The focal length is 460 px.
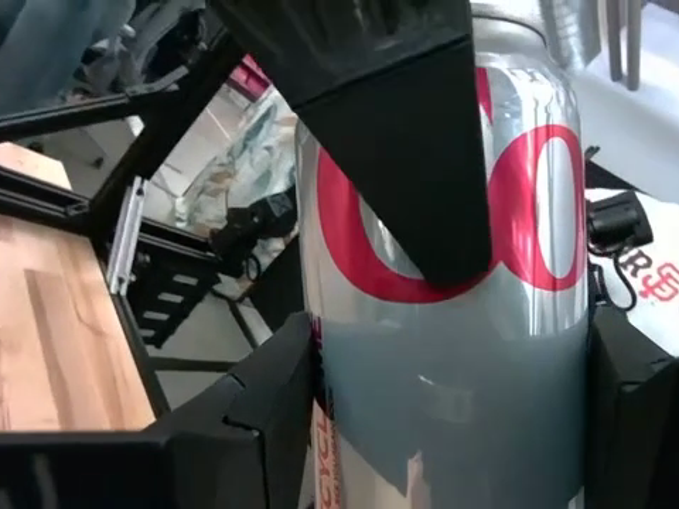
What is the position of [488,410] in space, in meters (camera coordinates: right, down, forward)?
(0.026, 0.027, 0.079)

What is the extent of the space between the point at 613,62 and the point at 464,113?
3563mm

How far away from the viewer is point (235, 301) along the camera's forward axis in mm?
2511

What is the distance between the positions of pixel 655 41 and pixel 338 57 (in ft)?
12.375

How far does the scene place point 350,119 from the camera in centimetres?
7.1

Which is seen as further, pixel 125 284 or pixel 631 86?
pixel 631 86

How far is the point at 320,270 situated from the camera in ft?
0.297

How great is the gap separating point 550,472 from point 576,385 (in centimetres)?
1.8

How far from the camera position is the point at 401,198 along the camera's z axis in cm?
7.5

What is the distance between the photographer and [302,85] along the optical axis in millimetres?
71

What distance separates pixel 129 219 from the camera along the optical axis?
1.967 ft

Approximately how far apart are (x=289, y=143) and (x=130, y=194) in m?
1.846

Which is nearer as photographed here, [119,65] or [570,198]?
[570,198]

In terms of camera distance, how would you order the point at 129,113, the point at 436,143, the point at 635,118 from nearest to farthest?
the point at 436,143
the point at 129,113
the point at 635,118

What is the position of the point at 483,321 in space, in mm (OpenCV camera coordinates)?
(25, 12, 79)

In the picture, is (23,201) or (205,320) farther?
(205,320)

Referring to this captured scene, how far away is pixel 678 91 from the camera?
9.208 ft

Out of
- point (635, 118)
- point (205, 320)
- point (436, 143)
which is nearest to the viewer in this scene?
point (436, 143)

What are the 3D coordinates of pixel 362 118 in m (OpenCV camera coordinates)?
(0.004, -0.021, 0.071)

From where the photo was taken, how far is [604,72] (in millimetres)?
3024

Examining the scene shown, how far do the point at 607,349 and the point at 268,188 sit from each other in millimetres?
2374

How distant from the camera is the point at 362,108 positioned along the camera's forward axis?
0.070 meters

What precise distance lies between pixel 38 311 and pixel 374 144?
0.512 meters
